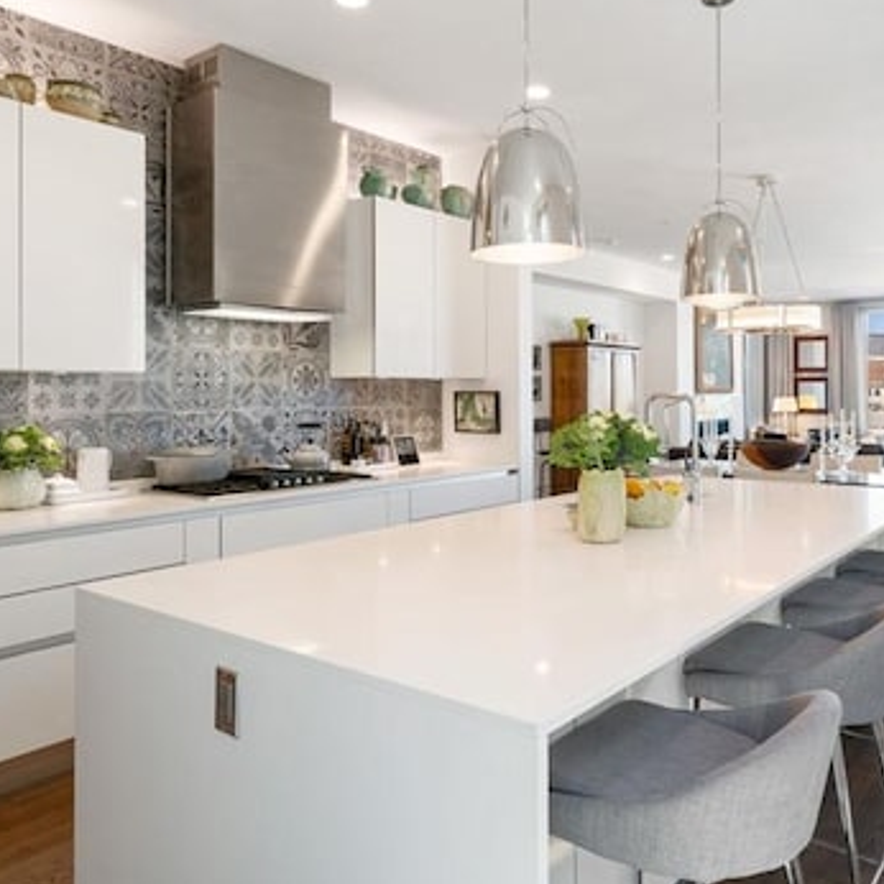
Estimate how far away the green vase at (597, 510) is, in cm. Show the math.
Edge pixels: (600, 470), (600, 544)
Real span ≈ 20.2 cm
Span in the image = 544 - 470 = 74 px
Focal length ≈ 840 px
Distance = focal length × real span / span in the image = 840 × 20.2 / 74 = 229.3 cm
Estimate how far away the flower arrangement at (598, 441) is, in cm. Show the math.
Edge pixels: (550, 441), (659, 441)
Real span ≈ 30.1 cm
Span in the image = 659 - 550 = 109 px
Distance = focal length × real span / span in the image = 840 × 30.1 / 109 = 232.0 cm
